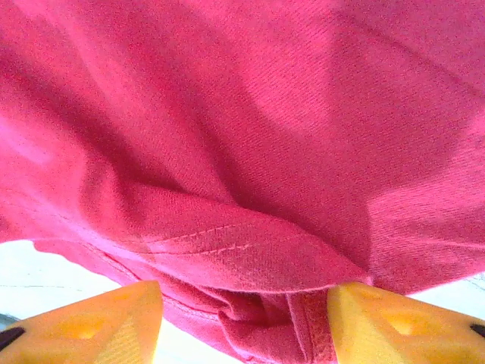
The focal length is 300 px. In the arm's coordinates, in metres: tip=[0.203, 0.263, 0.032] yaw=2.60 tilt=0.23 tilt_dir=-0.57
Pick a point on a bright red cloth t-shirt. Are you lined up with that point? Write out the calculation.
Bright red cloth t-shirt: at (256, 155)
Where the gripper would land: (243, 295)
Offset right in the picture ≈ 0.001 m
Offset up in the picture ≈ 0.040 m
Picture right, in the arm's axes = (cos(yaw), sin(yaw)) = (cos(2.60), sin(2.60)) = (-0.857, 0.516)
Picture up, in the arm's axes = (-sin(yaw), cos(yaw)) = (-0.516, -0.857)
Move = offset right × picture right + offset up × picture up = 0.001 × (-0.857, 0.516) + 0.040 × (-0.516, -0.857) = (-0.021, -0.034) m
Target = tip + move = (0.203, 0.263) + (-0.021, -0.034) = (0.182, 0.229) m
Length of the move = √((-0.021)² + (-0.034)²) = 0.040 m
Lined up (within 0.02 m)? 0.040 ≥ 0.02, so no
